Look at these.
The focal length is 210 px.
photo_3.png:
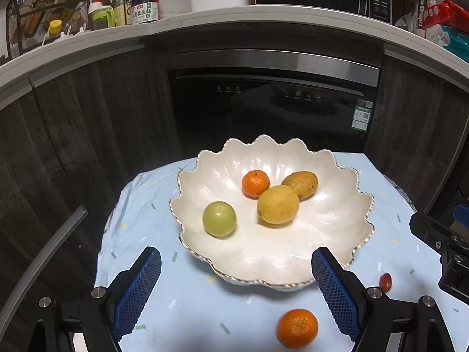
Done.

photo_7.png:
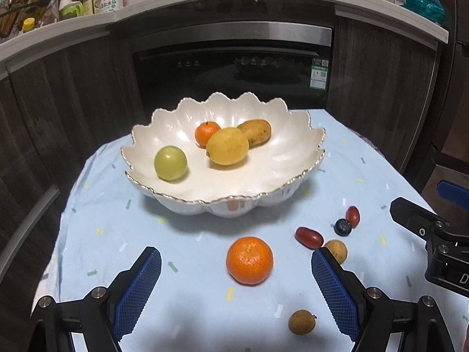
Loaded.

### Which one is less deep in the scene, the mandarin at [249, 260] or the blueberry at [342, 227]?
the mandarin

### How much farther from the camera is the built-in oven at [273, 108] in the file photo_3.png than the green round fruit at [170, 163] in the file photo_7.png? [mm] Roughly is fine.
262 millimeters

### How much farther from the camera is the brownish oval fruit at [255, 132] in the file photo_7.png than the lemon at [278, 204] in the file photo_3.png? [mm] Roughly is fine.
54 millimeters

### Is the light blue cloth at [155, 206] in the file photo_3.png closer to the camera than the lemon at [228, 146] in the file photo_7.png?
nope

